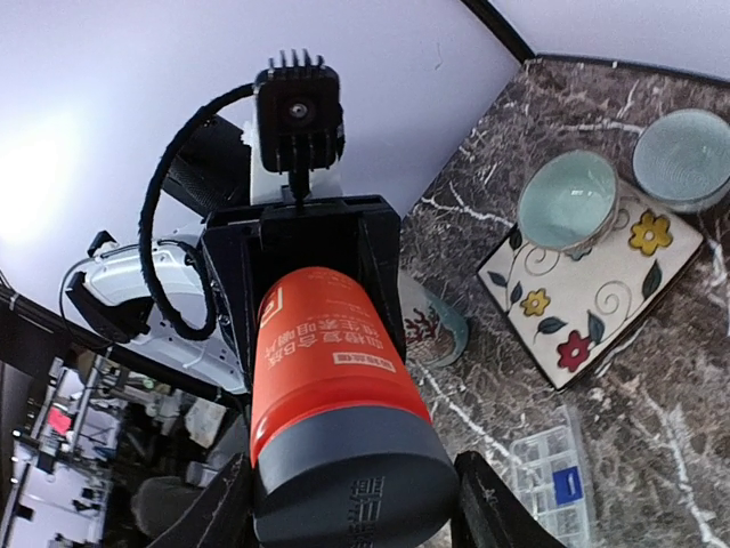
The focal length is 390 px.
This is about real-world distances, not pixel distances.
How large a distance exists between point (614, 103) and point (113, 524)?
151.20 inches

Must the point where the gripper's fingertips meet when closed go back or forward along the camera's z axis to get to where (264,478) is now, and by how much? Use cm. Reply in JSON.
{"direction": "back", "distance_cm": 1.8}

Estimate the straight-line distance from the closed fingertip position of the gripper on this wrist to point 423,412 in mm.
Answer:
25

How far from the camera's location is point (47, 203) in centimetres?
57.9

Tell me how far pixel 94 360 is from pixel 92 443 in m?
2.840

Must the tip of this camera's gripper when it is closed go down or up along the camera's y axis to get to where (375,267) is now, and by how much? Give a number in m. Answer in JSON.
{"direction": "up", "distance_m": 0.055}

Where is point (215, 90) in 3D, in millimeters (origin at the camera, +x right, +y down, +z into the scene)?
(-235, -311, 582)

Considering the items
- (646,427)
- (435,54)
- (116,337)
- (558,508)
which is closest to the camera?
(646,427)

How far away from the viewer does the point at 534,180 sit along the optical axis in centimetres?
39.1

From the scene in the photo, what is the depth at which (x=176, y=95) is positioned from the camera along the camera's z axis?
0.568 metres

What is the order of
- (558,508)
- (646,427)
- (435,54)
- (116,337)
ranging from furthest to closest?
(435,54)
(116,337)
(558,508)
(646,427)

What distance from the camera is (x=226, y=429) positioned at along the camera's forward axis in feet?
3.110

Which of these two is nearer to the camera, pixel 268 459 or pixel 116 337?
pixel 268 459

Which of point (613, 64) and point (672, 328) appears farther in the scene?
point (613, 64)

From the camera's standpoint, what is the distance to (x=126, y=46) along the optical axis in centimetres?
50.0

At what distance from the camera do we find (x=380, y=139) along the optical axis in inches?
27.26

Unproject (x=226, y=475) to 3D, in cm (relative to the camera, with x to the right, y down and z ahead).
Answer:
(-2.9, 4.6, 7.9)

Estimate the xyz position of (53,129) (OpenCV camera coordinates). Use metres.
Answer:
(-0.540, -0.260, 0.522)

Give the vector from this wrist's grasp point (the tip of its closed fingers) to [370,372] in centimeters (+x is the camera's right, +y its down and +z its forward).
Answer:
(0.4, -2.7, 0.3)

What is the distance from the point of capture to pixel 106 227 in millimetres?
637

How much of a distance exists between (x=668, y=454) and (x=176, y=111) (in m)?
0.787

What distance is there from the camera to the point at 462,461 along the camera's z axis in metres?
0.087

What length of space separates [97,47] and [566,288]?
2.551ft

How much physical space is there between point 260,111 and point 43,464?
3578 mm

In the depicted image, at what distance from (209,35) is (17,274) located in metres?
0.624

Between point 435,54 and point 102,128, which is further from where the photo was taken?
point 435,54

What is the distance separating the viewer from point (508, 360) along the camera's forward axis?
40.5cm
